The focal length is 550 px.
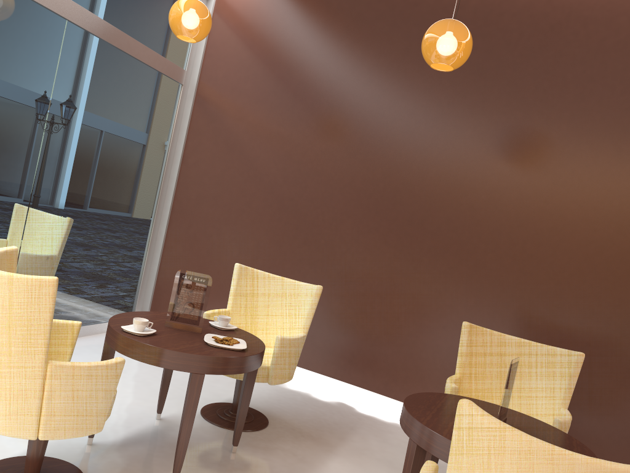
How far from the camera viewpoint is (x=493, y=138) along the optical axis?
448 cm

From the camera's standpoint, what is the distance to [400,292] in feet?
15.5

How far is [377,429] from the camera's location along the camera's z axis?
4.15 m

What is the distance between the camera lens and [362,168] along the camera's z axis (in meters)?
4.93

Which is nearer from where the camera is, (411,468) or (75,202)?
(411,468)

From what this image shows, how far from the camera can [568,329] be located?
13.4 ft

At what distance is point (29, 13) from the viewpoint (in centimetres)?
371

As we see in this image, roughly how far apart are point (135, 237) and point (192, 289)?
243 centimetres

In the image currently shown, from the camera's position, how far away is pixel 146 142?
16.9 ft

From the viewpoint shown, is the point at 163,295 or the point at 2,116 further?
the point at 163,295

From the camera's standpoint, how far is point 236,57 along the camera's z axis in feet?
17.8

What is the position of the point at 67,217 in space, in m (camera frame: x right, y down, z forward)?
(-2.00, -0.16, 4.41)

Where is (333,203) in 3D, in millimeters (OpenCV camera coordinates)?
(167, -303, 5015)

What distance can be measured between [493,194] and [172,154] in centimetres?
314

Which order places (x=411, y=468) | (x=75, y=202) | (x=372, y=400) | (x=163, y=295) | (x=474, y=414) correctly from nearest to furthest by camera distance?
(x=474, y=414)
(x=411, y=468)
(x=75, y=202)
(x=372, y=400)
(x=163, y=295)

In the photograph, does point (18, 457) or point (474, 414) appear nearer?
point (474, 414)

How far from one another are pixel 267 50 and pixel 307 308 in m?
2.81

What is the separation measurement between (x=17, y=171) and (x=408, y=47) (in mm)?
3321

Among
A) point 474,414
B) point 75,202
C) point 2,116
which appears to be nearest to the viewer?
point 474,414

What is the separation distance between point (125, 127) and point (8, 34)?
4.33 feet

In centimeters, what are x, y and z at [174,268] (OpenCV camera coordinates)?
(-143, 33, 554)

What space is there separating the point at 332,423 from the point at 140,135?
3.06m

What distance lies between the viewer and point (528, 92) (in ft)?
14.4
